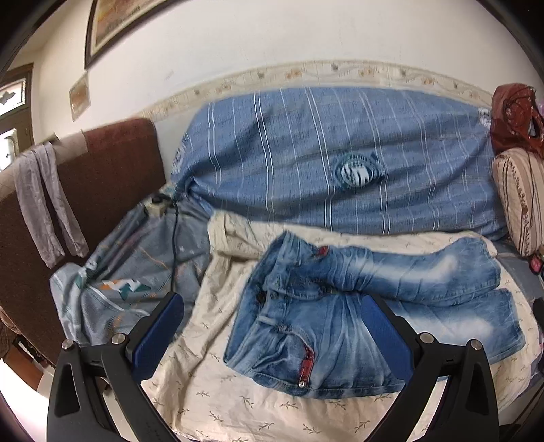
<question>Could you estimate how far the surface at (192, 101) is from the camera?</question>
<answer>786 mm.</answer>
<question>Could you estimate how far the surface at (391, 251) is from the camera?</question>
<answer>460 mm.</answer>
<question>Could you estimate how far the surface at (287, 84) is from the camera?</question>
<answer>693 mm.</answer>
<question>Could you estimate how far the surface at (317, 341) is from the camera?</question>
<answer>289 mm.</answer>
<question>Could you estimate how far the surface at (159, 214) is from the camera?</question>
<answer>565 mm.</answer>
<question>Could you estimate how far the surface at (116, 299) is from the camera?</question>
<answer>294 mm.</answer>
